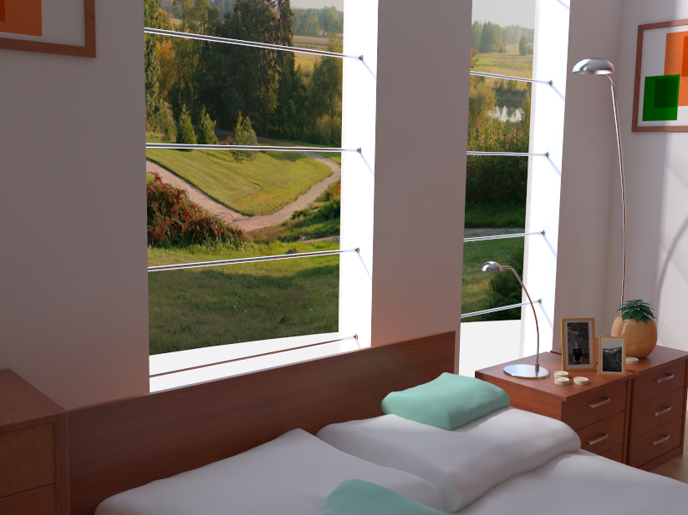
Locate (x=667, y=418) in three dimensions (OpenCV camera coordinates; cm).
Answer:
(127, 63, 292)

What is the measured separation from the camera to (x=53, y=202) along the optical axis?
1.97 metres

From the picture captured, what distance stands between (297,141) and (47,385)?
3.09 metres

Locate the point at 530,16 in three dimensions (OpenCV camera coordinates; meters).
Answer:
(1.35, -1.75, 5.35)

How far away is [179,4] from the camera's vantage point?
4338mm

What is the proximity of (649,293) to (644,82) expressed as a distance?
1038mm

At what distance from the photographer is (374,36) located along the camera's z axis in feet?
8.68

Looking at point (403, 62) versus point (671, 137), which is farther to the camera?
point (671, 137)

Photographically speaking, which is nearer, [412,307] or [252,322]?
[412,307]

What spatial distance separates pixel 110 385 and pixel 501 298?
3930mm

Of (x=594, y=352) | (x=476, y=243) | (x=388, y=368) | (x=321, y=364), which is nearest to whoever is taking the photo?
(x=321, y=364)

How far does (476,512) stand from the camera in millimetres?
1850

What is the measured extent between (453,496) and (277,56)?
348cm

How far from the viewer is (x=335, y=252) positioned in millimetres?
2736

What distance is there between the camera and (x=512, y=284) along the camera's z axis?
5.60m

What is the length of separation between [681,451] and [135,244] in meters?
2.32

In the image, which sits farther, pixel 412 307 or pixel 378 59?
pixel 412 307

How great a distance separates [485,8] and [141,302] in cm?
396

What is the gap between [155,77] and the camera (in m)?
4.31

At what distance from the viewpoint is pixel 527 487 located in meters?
2.00

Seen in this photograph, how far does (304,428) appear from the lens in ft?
7.53

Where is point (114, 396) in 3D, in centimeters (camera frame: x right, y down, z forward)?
(-66, 40, 215)

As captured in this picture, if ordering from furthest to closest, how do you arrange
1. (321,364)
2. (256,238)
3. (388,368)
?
(256,238) → (388,368) → (321,364)
